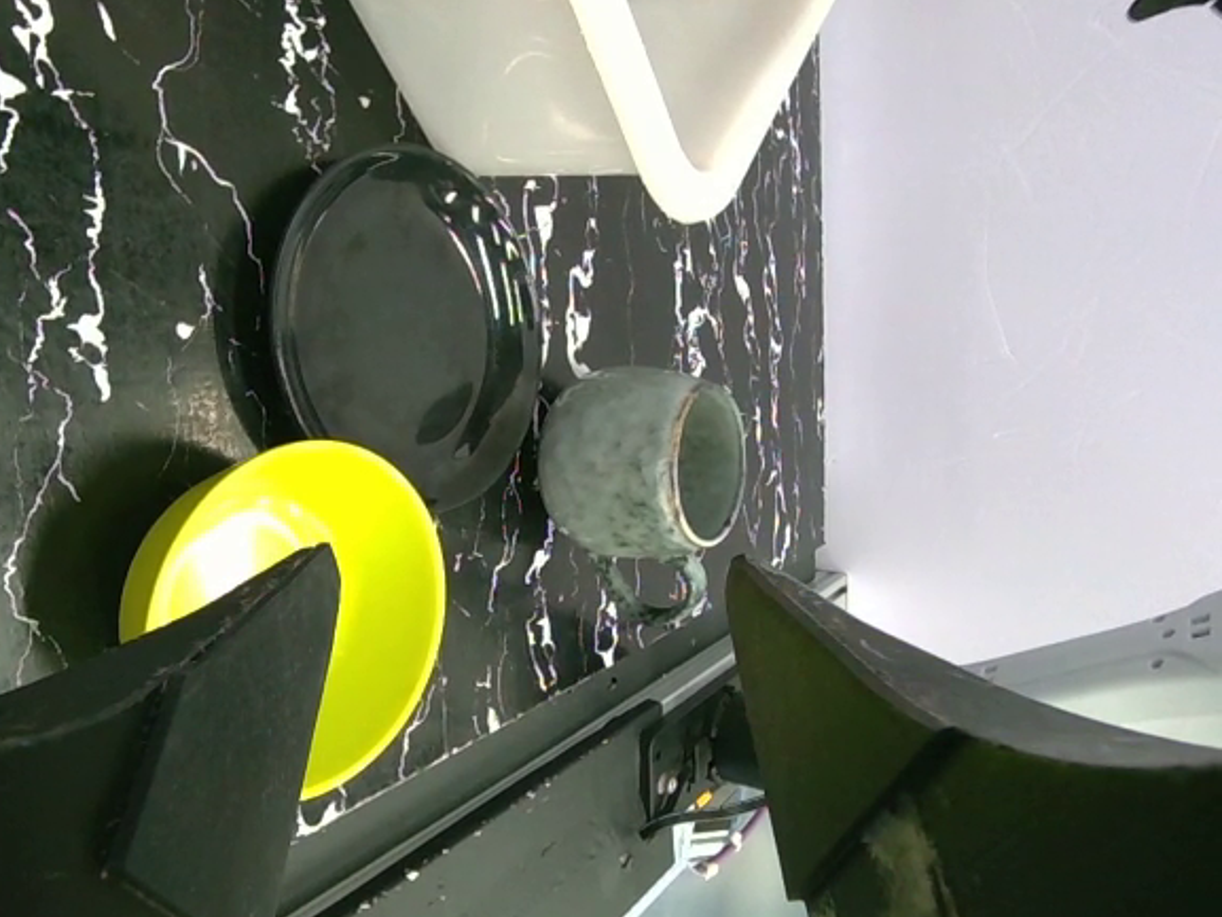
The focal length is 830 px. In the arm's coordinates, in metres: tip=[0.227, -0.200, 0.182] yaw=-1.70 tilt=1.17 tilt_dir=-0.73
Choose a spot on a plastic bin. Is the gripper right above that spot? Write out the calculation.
Plastic bin: at (483, 66)
Where the gripper would land: (176, 530)
Gap right in the picture ≈ 0.107 m
Gap up in the picture ≈ 0.163 m
Picture right, in the arm's axes = (cos(yaw), sin(yaw)) = (cos(-1.70), sin(-1.70)) = (-0.129, -0.992)
Picture up, in the arm's axes = (-sin(yaw), cos(yaw)) = (0.992, -0.129)
Move = gap right × picture right + gap up × picture up = 0.107 × (-0.129, -0.992) + 0.163 × (0.992, -0.129) = (0.148, -0.127) m
Target = tip + move = (0.227, -0.200) + (0.148, -0.127) = (0.375, -0.327) m
Distance to move = √(0.148² + (-0.127)²) = 0.195 m
Lined up (within 0.02 m)? 0.195 ≥ 0.02, so no
